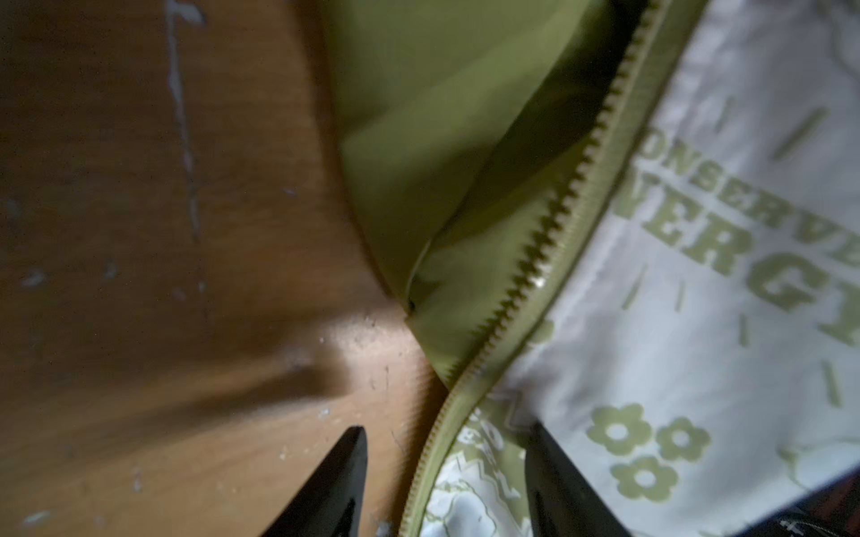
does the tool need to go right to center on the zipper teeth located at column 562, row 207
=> Yes
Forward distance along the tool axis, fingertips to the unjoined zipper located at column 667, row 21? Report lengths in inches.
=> 0.3 in
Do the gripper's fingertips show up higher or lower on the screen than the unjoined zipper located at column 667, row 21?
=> Lower
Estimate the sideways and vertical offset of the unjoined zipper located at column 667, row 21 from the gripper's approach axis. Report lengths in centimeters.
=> Right by 4.2 cm, up by 10.2 cm
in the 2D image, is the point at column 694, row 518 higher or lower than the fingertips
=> Lower
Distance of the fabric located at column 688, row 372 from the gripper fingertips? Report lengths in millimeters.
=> 71 mm
